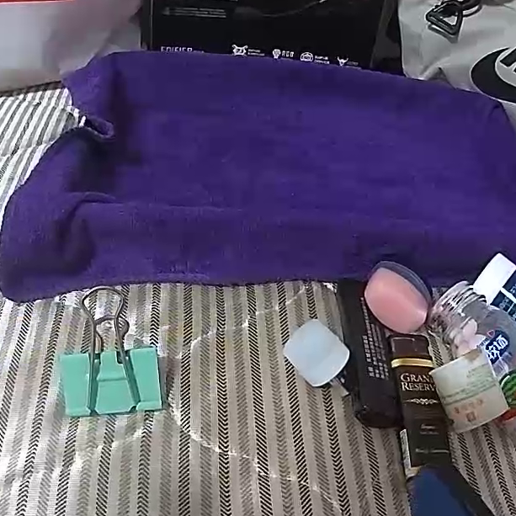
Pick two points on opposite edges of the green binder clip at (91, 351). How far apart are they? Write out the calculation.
Real size: about 3.5 cm
Edge pixels: (62, 355), (145, 346)
Size in the image = sqrt((145 - 62)^2 + (355 - 346)^2) = 83 px
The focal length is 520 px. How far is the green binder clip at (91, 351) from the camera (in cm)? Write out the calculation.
Depth = focal length * real size / size in the image = 520 * 3.5 / 83 = 21.9 cm
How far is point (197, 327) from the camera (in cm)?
24.6
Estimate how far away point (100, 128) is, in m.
0.294
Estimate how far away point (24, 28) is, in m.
0.335
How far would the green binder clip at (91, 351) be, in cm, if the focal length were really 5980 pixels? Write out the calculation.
Depth = focal length * real size / size in the image = 5980 * 3.5 / 83 = 252.2 cm
